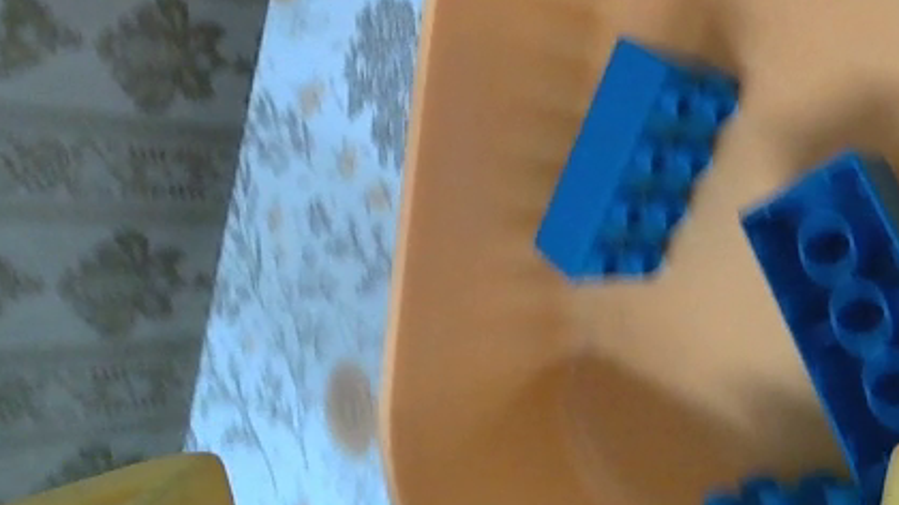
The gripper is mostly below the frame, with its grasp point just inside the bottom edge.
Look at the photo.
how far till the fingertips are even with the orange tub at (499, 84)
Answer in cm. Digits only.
15.3
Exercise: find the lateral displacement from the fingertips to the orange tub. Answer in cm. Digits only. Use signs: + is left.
1.3
